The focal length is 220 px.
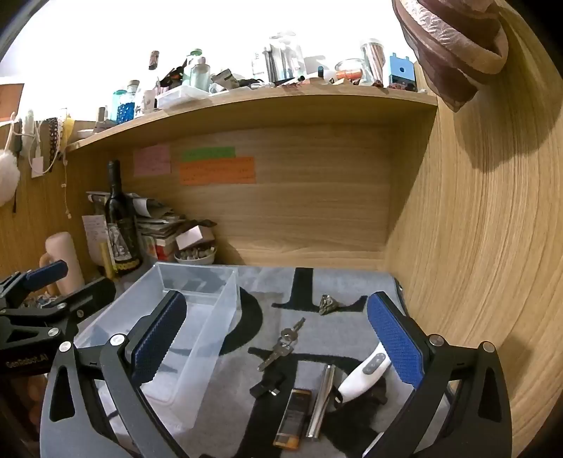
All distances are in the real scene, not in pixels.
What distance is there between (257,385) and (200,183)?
0.469m

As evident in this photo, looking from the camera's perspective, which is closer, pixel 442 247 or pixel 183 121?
pixel 442 247

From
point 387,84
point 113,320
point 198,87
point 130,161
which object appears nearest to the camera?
point 113,320

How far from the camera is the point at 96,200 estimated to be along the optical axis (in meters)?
0.425

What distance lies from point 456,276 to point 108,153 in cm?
84.8

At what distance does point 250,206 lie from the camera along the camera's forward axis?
0.519m

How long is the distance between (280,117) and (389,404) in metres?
0.464

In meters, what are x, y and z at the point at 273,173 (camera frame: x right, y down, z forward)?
(-0.005, -0.138, 0.486)

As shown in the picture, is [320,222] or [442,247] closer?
[442,247]

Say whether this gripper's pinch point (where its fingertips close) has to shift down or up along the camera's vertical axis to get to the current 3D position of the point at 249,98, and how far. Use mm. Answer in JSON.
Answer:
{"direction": "up", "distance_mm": 214}

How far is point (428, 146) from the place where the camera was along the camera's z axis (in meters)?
0.248

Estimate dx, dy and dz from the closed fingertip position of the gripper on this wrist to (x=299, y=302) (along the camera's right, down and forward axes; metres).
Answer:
(0.042, 0.089, 0.255)

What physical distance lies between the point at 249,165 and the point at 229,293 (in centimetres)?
30.2

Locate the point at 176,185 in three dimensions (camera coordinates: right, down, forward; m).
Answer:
(-0.267, -0.131, 0.534)

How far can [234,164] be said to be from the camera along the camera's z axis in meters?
0.493

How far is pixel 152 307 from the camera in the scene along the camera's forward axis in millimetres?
331

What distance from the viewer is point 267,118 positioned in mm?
368

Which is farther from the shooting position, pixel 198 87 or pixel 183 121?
pixel 198 87

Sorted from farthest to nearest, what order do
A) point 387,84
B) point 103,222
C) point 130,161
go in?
point 130,161 → point 103,222 → point 387,84

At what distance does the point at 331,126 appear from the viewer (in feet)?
1.400

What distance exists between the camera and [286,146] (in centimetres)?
46.1

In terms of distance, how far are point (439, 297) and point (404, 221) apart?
18.5cm

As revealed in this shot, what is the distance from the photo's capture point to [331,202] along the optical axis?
0.483 metres

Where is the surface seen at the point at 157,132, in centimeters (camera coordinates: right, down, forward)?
(-24.6, -21.1, 36.7)

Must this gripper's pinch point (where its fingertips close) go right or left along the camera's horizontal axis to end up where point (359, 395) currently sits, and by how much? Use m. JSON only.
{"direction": "right", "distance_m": 0.094}

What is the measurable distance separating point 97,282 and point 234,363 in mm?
212

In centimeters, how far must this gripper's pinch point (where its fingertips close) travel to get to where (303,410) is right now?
15.6
